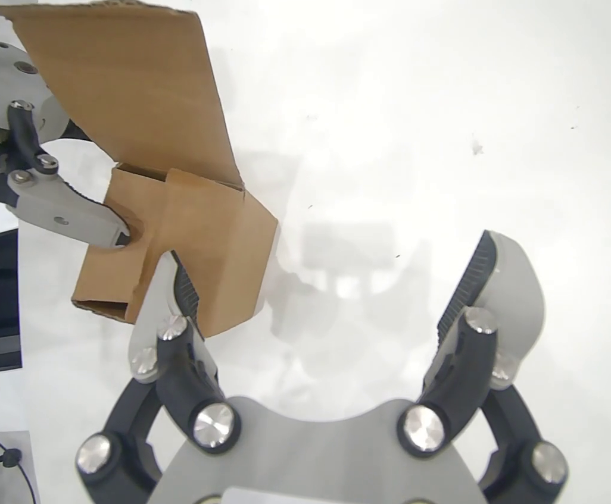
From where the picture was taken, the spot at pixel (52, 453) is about 0.228 metres away.
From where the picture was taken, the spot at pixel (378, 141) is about 0.214 metres away.
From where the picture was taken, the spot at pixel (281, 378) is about 0.208 metres away.
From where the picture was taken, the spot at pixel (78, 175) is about 0.246 metres away.
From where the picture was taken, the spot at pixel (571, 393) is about 0.182 metres away.
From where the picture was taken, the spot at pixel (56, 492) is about 0.224 metres away.
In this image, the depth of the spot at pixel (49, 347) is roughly 0.235 metres.
